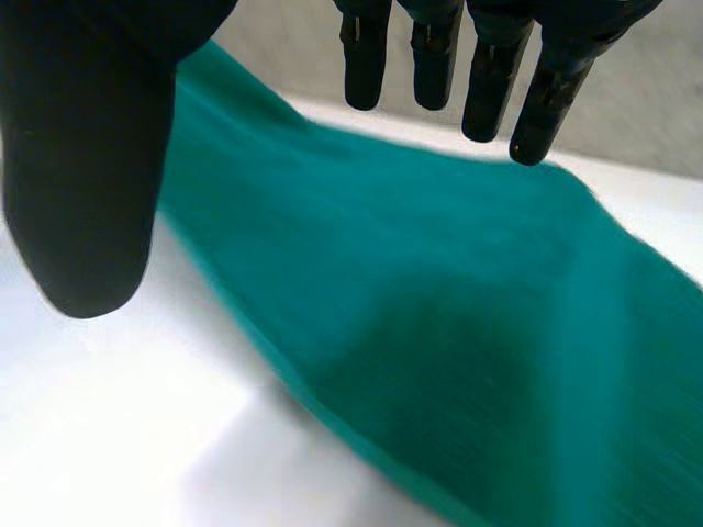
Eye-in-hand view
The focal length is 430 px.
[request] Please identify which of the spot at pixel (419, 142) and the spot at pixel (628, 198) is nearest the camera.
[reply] The spot at pixel (628, 198).
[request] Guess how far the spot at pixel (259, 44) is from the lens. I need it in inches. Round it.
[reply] 31 inches.
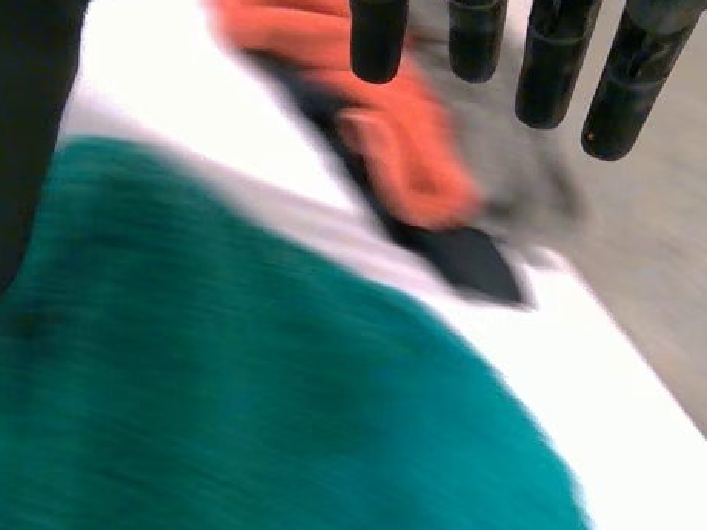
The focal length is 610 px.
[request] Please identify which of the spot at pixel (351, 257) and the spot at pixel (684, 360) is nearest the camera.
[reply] The spot at pixel (351, 257).
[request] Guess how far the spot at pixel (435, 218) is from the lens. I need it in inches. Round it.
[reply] 16 inches.
